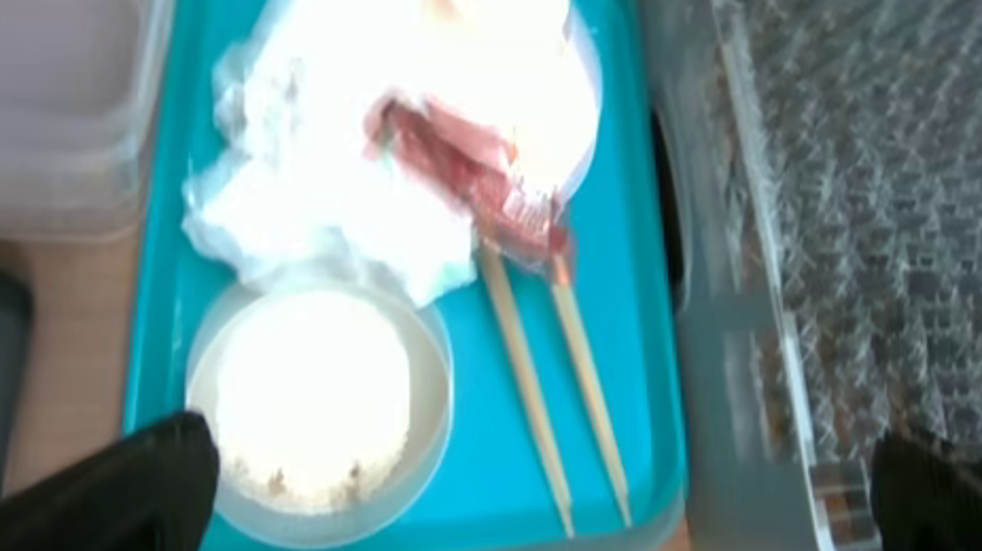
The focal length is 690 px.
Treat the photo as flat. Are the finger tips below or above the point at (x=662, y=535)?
The finger tips appear above the point at (x=662, y=535) in the photo.
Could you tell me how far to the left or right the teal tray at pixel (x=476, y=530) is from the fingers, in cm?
I'd say 3.8 cm left.
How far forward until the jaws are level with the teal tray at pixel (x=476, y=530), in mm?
About 182 mm.
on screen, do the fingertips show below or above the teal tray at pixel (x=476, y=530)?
The fingertips appear above the teal tray at pixel (x=476, y=530) in the shot.
